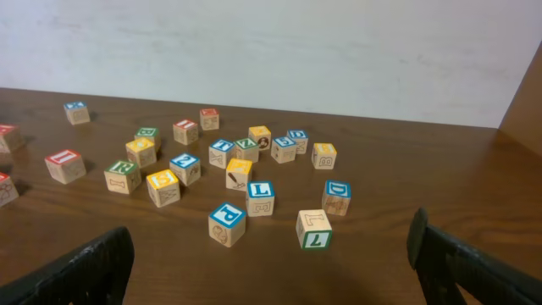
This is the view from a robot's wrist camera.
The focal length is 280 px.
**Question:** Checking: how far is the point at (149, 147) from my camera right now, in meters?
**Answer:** Its depth is about 0.391 meters.

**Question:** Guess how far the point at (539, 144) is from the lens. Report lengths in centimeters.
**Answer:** 54.3 centimeters, roughly.

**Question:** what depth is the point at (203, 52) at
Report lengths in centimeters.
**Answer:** 56.0 centimeters, roughly.

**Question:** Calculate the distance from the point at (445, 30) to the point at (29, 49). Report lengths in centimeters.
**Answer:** Estimated: 84.0 centimeters.

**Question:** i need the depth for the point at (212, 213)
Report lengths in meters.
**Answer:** 0.287 meters or so.

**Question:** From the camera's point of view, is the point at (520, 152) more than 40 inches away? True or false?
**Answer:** false

